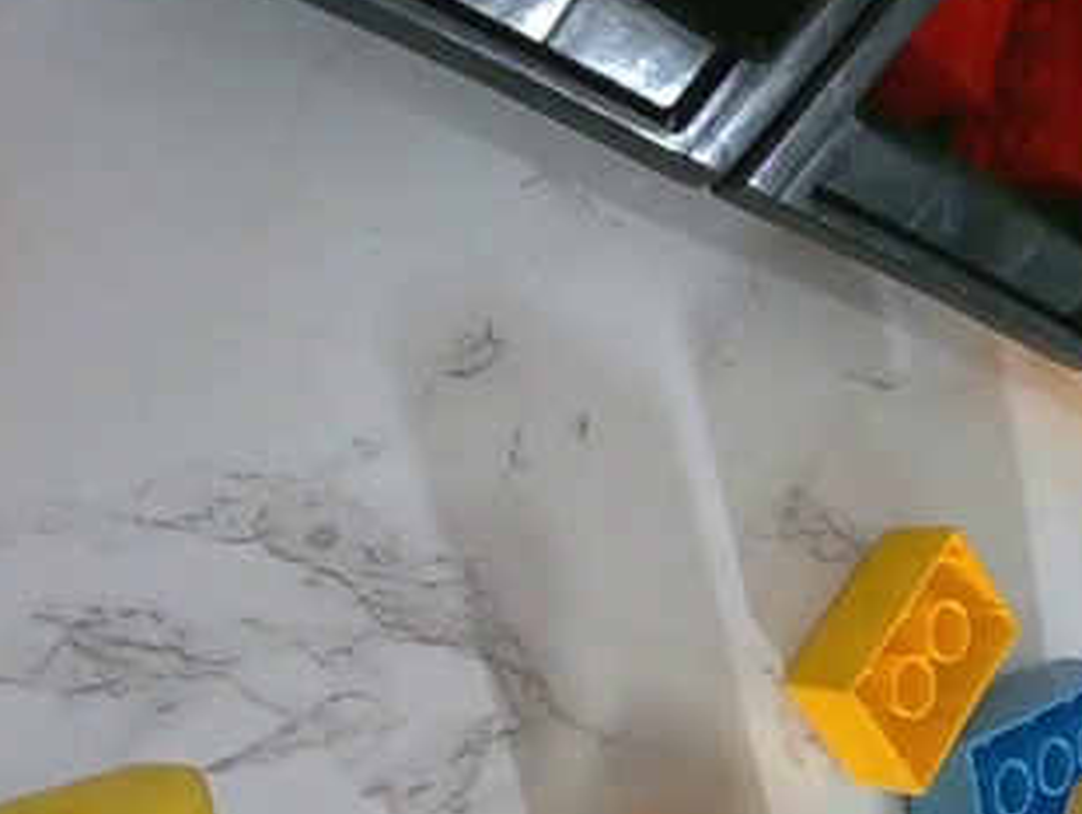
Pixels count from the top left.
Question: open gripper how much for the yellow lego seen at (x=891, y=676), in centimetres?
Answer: 3.8

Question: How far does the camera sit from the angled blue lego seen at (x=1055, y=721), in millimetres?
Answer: 320

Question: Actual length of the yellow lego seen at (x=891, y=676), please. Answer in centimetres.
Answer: 5.3

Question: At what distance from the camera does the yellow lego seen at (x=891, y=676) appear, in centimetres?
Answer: 28.2

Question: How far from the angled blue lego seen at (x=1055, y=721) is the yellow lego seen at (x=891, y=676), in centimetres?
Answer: 6.2

